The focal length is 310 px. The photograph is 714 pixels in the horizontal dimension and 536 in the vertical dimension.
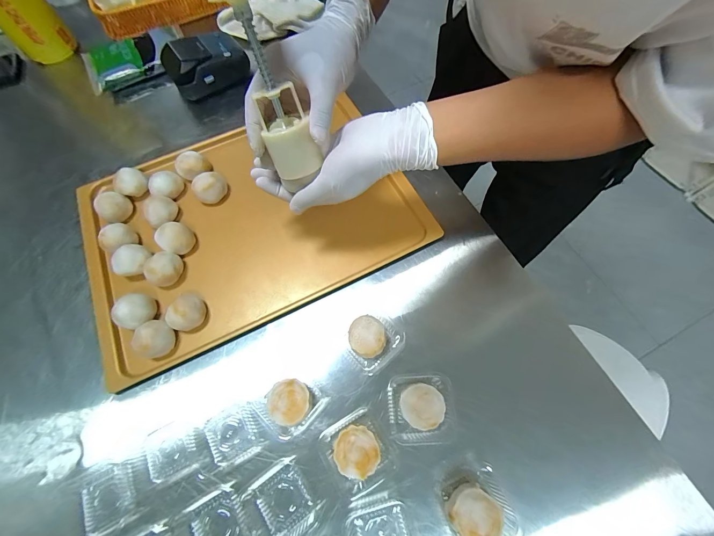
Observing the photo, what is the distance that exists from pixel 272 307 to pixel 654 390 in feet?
2.658

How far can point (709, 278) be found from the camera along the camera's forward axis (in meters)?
1.268

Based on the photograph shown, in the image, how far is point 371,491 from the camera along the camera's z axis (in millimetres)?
300

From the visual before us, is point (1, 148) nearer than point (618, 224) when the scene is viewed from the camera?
Yes

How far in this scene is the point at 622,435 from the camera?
1119mm

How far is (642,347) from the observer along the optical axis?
47.87 inches

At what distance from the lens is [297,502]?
0.299 meters

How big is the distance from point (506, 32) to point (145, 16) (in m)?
0.688

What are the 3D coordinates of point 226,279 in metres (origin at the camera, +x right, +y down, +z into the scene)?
(-0.171, 0.015, 0.401)

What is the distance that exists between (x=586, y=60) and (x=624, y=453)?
4.615 feet

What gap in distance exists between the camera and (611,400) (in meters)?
1.210

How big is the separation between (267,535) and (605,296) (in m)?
1.548

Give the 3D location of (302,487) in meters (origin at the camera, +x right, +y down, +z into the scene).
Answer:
(-0.054, 0.217, 0.303)

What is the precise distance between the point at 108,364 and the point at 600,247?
5.697ft

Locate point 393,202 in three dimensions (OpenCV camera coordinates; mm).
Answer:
(51, -91, 427)

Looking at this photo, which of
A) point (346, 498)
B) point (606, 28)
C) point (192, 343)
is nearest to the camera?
point (606, 28)

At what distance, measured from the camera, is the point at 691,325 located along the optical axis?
122.8cm

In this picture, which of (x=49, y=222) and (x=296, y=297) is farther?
(x=49, y=222)

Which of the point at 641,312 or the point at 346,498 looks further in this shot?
the point at 641,312

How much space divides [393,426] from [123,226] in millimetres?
421

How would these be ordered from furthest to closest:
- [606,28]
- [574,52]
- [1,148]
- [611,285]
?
[611,285] → [1,148] → [574,52] → [606,28]

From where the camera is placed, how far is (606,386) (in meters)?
1.234

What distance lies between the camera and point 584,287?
1.341m
